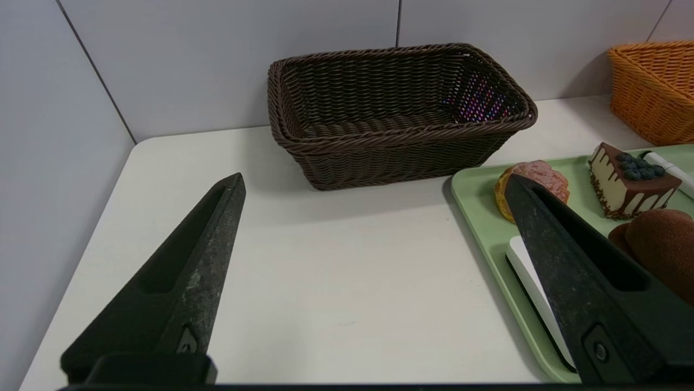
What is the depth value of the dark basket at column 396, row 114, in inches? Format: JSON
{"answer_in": 21.1}

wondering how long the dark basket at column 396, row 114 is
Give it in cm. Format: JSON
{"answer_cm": 29.3}

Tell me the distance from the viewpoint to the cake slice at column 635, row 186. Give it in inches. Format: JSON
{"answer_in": 14.4}

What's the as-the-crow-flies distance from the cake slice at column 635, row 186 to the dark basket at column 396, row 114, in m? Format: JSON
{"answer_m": 0.306}

